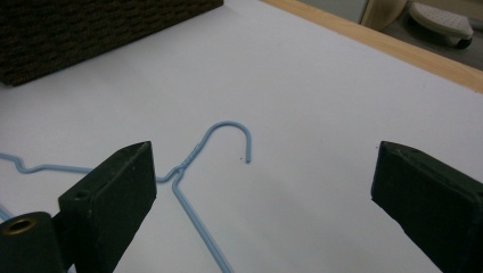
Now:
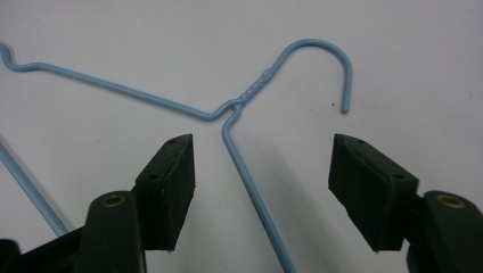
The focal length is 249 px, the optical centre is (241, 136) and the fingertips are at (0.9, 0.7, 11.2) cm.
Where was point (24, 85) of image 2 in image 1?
[30, 182]
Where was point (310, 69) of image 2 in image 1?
[225, 140]
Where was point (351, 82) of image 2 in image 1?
[250, 142]
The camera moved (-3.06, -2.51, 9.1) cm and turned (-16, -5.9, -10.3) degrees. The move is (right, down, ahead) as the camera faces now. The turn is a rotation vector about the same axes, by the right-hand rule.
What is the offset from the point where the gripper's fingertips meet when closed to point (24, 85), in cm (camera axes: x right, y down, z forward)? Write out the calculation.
In image 1: (30, 182)
Lens distortion: small
Without the rotation = (30, 182) rotated by (16, 5.9, 10.3) degrees = (71, 78)
Parallax in x = 71 - 24 = 47 px
Pixels from centre = 71 - 241 = -170 px
Depth = (focal length · move right - pixels from centre · move ahead) / parallax = (249 · (-3.06) - (-170) · 9.1) / 47 = (-761.94 - (-1547)) / 47 = 785.06 / 47 = 16.7 cm
Right of the camera ≈ -14.7 cm
Down from the camera ≈ -3.4 cm
From the fingertips = (right, down, depth) - fingertips = (-14.7, -3.4, 16.7) - (0.9, 0.7, 11.2) = (-15.6, -4.1, 5.5) cm
Between the fingers? no
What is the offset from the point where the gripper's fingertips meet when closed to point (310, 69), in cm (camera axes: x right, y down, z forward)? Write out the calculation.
In image 1: (225, 140)
Lens distortion: small
Without the rotation = (225, 140) rotated by (16, 5.9, 10.3) degrees = (257, 69)
Parallax in x = 257 - 310 = -53 px
Pixels from centre = 257 - 241 = 16 px
Depth = (focal length · move right - pixels from centre · move ahead) / parallax = (249 · (-3.06) - 16 · 9.1) / (-53) = (-761.94 - 145.6) / (-53) = -907.54 / (-53) = 17.1 cm
Right of the camera = (x - centre x) · depth / focal length = (310 - 241) · 17.1 / 249 = 4.7 cm
Down from the camera = (y - centre y) · depth / focal length = (69 - 136) · 17.1 / 249 = -4.6 cm
From the fingertips = (right, down, depth) - fingertips = (4.7, -4.6, 17.1) - (0.9, 0.7, 11.2) = (3.8, -5.3, 5.9) cm
Between the fingers? no
